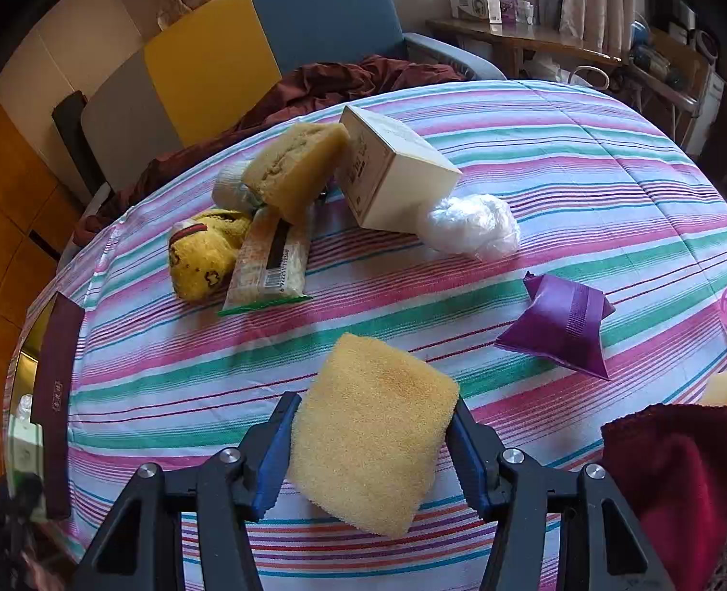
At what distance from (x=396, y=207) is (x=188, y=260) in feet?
0.451

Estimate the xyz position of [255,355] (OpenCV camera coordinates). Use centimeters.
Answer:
(-6.5, 3.5, 16.7)

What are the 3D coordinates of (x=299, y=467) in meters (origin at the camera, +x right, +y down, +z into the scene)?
(-0.022, 0.058, 0.086)

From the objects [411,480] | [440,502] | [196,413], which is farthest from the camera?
[196,413]

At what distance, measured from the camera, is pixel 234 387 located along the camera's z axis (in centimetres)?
15.7

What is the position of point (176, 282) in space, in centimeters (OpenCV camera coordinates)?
(-13.1, -1.1, 17.7)

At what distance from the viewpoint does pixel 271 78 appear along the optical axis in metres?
0.647

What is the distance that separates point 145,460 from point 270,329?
0.449 feet

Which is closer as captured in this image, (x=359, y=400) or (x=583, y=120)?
(x=359, y=400)

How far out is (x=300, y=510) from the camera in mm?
112

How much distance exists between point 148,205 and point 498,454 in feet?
1.589

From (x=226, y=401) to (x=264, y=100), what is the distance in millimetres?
526

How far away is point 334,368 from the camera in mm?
107

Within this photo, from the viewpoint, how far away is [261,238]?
18.6 centimetres

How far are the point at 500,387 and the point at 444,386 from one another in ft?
0.145

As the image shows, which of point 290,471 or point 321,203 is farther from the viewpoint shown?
point 321,203

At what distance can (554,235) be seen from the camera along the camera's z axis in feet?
0.540

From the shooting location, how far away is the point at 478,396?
125 millimetres

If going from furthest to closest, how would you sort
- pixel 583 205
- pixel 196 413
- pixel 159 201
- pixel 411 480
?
pixel 159 201 > pixel 583 205 > pixel 196 413 > pixel 411 480

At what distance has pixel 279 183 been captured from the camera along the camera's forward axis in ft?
0.535

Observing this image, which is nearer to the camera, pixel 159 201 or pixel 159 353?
pixel 159 353

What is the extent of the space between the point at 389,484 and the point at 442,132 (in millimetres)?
294

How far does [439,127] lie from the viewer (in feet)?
0.860
